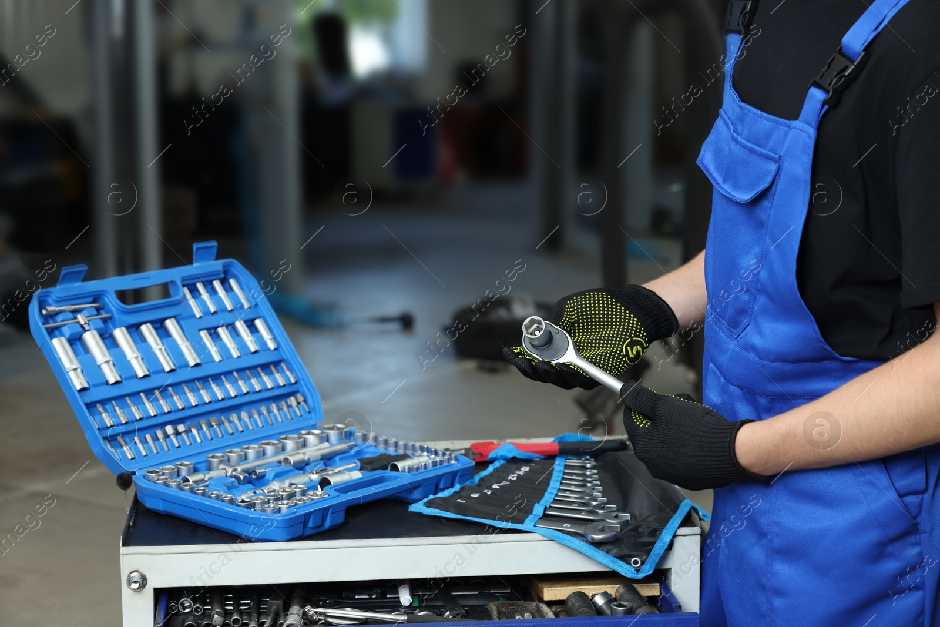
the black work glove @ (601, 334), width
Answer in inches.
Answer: 4.3 inches
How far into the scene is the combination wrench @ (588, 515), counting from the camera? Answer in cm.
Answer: 163.2 centimetres
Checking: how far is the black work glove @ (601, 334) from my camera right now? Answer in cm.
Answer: 169.2 centimetres
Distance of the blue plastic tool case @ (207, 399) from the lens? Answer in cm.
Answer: 183.7 centimetres
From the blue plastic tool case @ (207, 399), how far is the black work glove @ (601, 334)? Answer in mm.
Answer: 523 millimetres
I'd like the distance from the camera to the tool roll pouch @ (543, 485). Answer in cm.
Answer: 173.3 centimetres
